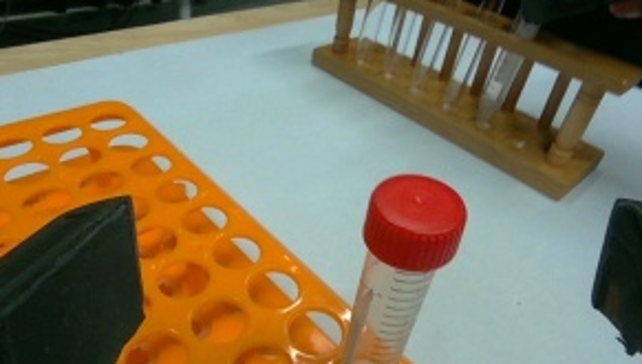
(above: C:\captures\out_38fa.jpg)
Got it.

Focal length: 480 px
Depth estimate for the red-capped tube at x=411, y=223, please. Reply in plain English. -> The range from the camera to the red-capped tube at x=411, y=223 is 9.6 centimetres.
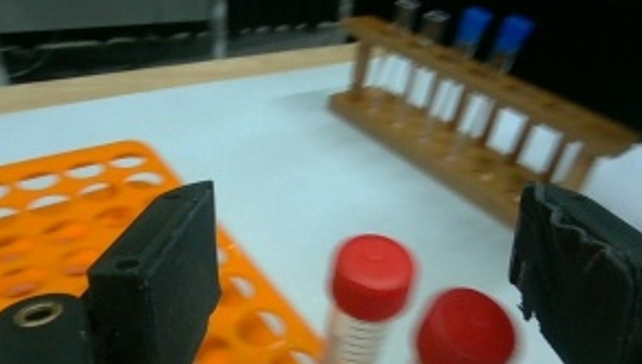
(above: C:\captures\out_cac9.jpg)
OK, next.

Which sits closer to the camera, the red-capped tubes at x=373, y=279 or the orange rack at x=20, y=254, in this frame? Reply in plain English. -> Between the red-capped tubes at x=373, y=279 and the orange rack at x=20, y=254, the one closer to the camera is the red-capped tubes.
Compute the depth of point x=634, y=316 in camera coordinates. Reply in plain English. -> From the viewpoint of this photo, point x=634, y=316 is 6.8 centimetres away.
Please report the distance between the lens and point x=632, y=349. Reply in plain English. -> From the lens, point x=632, y=349 is about 6.9 centimetres away.
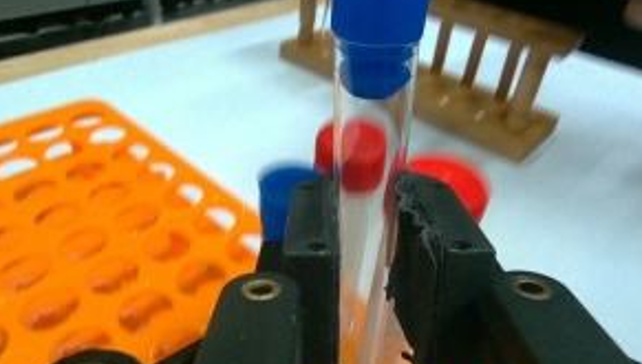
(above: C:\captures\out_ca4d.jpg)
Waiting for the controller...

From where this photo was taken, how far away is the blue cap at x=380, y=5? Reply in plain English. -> Seen from the camera, the blue cap at x=380, y=5 lies at a depth of 7.0 centimetres.
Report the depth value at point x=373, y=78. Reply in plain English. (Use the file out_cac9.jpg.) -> From where the picture was taken, point x=373, y=78 is about 54.2 centimetres away.
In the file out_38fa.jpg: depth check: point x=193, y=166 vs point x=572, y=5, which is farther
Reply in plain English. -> Out of point x=193, y=166 and point x=572, y=5, the one further from the camera is point x=572, y=5.
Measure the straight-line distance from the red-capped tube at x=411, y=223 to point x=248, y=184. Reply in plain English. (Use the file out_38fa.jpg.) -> The segment joining the red-capped tube at x=411, y=223 and point x=248, y=184 has a length of 20.5 centimetres.
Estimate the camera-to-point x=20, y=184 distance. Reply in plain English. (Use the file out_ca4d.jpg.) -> Along the camera's viewing axis, point x=20, y=184 is 20.9 centimetres out.
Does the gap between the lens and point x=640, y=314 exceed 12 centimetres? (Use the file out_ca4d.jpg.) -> yes
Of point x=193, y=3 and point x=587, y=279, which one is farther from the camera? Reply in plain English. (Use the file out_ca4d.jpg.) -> Between point x=193, y=3 and point x=587, y=279, the one that lies farther from the camera is point x=193, y=3.
